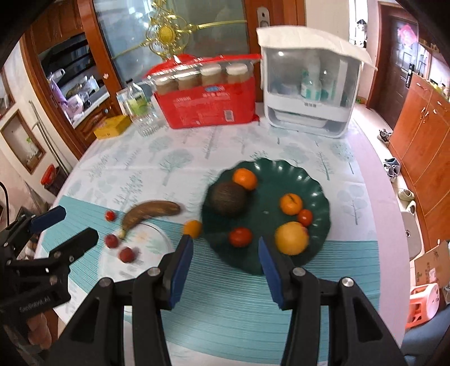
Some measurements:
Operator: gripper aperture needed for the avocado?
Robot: 62 millimeters
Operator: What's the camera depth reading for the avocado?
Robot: That's 282 millimeters.
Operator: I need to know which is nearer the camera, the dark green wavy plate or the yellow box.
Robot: Going with the dark green wavy plate.
